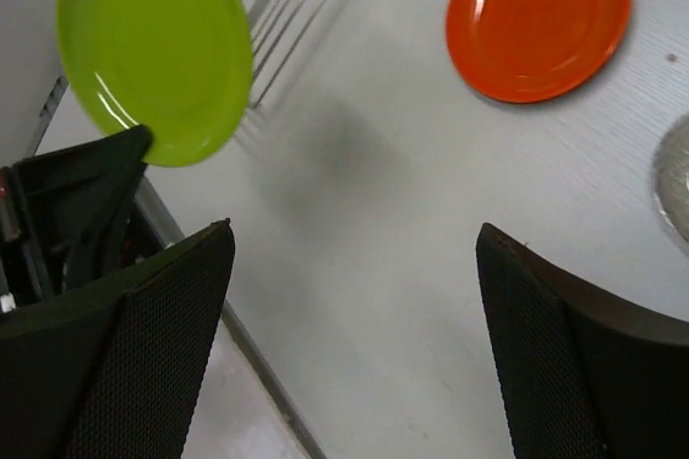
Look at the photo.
* **side shift to align with the green plate at (152,31):** Left: 5.6 inches.
* **lateral move to align with the orange plate at (539,11):** Right: 5.7 inches.
* **the orange plate at (539,11) distance from viewpoint:** 16.0 inches.
* **the green plate at (152,31) offset from the jaw tips along pointing direction:** 7.5 inches.
